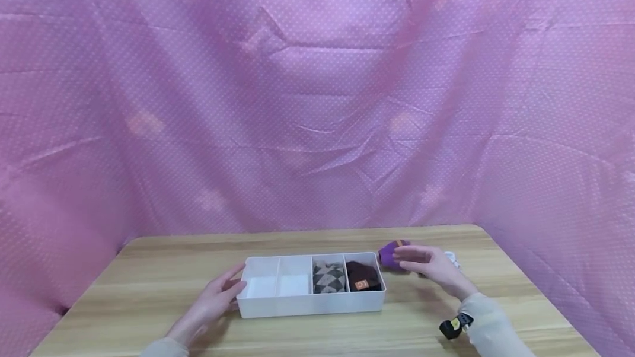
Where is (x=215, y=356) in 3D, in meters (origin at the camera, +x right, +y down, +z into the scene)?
(-0.176, 0.341, 0.500)

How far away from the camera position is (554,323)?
20.88 inches

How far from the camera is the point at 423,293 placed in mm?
610

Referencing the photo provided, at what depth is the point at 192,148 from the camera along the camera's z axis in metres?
0.71

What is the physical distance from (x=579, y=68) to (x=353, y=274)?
66.4cm

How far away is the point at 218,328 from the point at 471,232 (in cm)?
69.7

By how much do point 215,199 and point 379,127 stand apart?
1.578ft

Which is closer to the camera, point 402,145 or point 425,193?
point 402,145

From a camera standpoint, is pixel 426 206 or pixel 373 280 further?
pixel 426 206

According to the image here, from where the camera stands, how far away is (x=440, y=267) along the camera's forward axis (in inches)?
20.59

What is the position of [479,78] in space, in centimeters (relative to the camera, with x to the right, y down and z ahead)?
(37.6, -25.6, 64.3)

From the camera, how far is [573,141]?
0.59 metres

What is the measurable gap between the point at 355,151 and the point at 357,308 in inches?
15.52

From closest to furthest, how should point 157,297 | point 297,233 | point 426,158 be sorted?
point 157,297 < point 426,158 < point 297,233

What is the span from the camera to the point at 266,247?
77.6cm

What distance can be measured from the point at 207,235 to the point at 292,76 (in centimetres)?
52.9

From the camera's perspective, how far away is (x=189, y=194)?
2.529ft

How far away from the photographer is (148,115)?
2.151 feet

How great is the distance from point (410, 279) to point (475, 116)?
1.529 feet

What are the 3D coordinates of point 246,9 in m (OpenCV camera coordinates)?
(-0.129, -0.346, 0.539)

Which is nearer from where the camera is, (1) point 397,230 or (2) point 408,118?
(2) point 408,118

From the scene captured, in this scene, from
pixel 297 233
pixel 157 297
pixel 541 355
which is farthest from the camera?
pixel 297 233

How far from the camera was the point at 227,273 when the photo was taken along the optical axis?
0.58m
